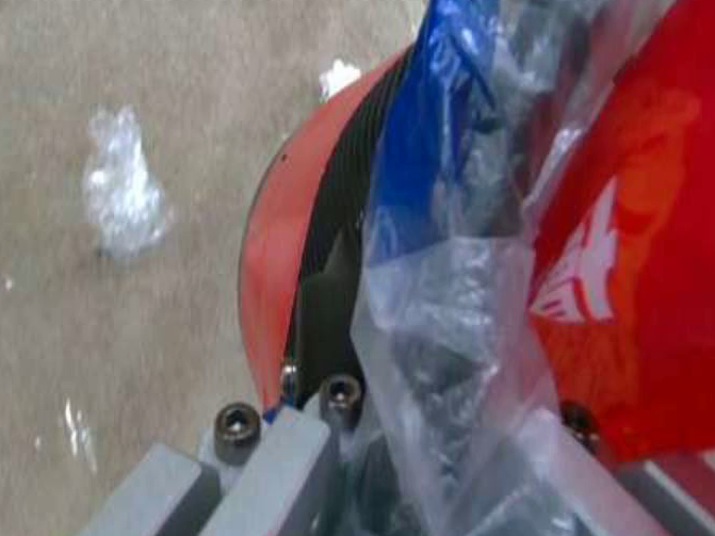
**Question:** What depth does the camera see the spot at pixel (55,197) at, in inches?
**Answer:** 18.5 in.

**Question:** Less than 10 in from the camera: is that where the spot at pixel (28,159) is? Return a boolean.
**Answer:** False

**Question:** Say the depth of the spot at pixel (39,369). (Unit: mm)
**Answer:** 427 mm.

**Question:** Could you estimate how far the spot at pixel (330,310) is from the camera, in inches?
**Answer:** 4.5 in.

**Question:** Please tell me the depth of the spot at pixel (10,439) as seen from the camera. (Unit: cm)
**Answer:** 40.3 cm.

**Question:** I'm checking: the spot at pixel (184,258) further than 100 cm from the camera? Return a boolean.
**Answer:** False

